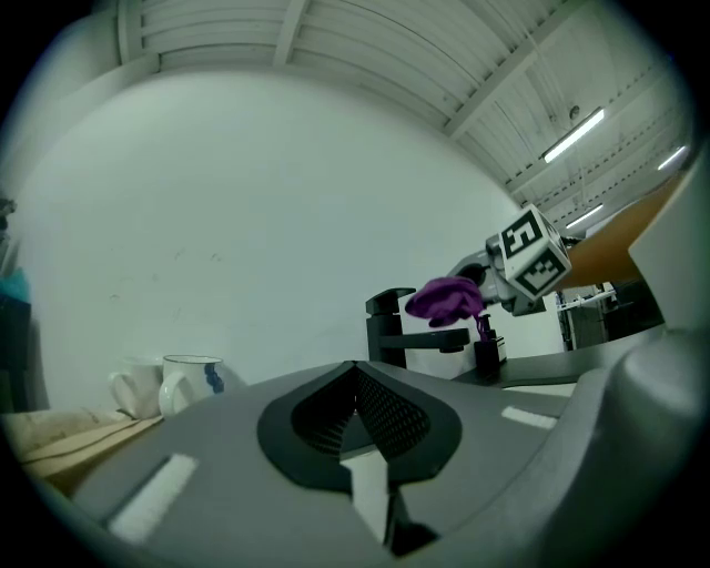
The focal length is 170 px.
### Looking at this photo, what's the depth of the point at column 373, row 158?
493 mm

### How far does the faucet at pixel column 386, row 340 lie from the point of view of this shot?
215 mm

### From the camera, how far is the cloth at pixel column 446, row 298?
209 mm

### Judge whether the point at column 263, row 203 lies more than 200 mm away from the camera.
yes

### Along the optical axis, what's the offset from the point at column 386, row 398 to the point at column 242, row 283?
167 mm

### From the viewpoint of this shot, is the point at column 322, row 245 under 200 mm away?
no

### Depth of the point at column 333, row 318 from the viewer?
280 mm

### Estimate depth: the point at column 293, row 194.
332 mm

